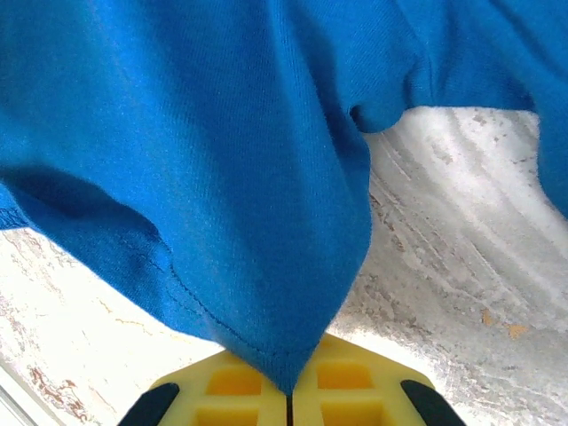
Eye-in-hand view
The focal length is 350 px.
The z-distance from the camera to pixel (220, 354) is 7.6 centimeters.
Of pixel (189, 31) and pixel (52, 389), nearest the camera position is pixel (189, 31).
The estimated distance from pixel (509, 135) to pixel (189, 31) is 8.0 centimeters.
